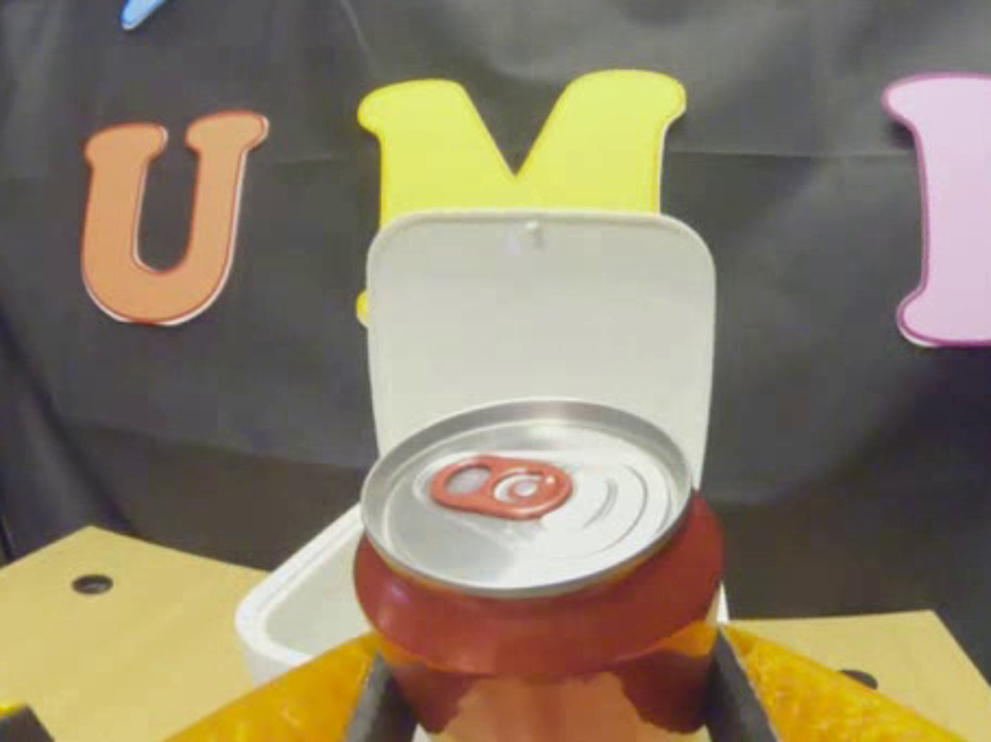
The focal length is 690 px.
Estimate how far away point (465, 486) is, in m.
0.105
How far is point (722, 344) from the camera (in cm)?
67.1
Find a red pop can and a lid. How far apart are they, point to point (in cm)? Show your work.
Red pop can: pixel (541, 532), depth ≈ 9.5 cm
Lid: pixel (532, 303), depth ≈ 37.3 cm
Difference in the image plane ≈ 5.0 cm
Depth difference = 37.3 − 9.5 = 27.8 cm
Straight-line distance = √(difference in the image plane² + depth difference²) = √(5.0² + 27.8²) = 28.2 cm
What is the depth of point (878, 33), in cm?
61.3
